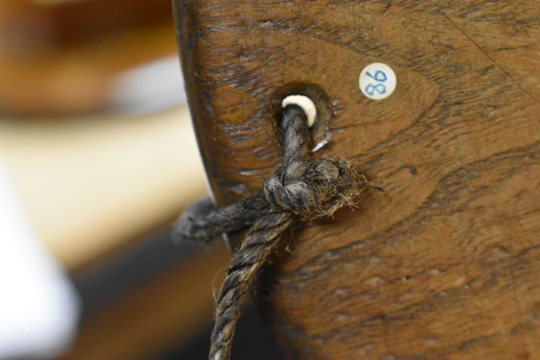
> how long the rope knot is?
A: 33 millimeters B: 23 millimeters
B
